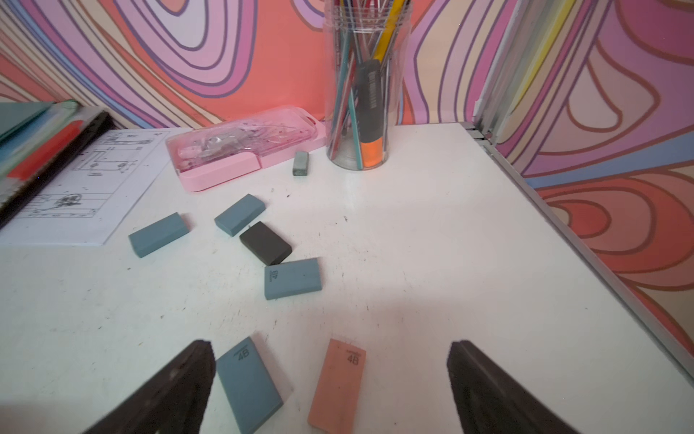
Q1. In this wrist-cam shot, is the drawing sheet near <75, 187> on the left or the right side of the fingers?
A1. Left.

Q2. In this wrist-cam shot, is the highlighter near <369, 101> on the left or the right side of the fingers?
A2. Right.

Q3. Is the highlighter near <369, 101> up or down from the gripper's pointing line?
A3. Up.

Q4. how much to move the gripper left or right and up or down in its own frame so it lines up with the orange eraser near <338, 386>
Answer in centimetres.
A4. Left 0.1cm, down 7.1cm.

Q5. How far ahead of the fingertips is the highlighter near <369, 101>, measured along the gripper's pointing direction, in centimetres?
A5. ~22.9cm.

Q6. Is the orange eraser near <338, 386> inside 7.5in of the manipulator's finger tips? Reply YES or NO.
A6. YES.

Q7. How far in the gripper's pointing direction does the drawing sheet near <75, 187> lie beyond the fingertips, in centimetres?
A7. ~20.3cm.

